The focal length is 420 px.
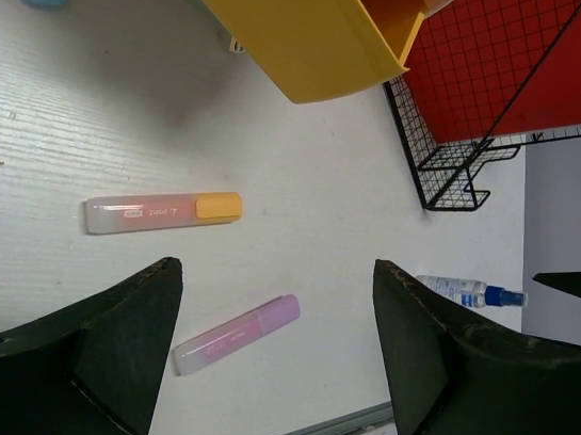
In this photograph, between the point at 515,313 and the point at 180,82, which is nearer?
the point at 180,82

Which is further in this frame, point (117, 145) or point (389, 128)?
point (389, 128)

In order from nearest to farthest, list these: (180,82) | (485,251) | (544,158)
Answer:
(180,82) → (485,251) → (544,158)

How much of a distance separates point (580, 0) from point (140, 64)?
0.37 metres

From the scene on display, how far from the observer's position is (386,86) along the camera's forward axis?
496 millimetres

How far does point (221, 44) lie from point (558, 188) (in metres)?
0.76

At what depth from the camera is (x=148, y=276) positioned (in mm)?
121

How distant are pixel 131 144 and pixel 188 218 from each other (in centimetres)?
6.5

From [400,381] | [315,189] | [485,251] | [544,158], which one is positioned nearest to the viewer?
[400,381]

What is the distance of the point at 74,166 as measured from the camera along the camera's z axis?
0.27 metres

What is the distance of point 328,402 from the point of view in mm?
426

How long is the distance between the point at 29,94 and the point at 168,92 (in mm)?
93

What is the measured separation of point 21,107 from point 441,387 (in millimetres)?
272

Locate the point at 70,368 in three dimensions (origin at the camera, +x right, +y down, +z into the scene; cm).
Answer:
(-4.1, 2.8, 7.6)

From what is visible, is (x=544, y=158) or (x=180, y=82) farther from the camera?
(x=544, y=158)

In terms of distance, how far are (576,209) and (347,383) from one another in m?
0.62

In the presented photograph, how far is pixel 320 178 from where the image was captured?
0.42m

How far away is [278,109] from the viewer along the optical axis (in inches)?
15.16

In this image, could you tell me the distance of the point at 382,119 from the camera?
0.49m

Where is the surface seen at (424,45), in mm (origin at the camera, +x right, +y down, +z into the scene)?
(150, -192, 467)

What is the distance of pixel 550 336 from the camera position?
0.80m

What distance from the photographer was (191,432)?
12.60 inches

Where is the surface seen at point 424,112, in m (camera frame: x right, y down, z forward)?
(0.174, -0.136, 0.542)
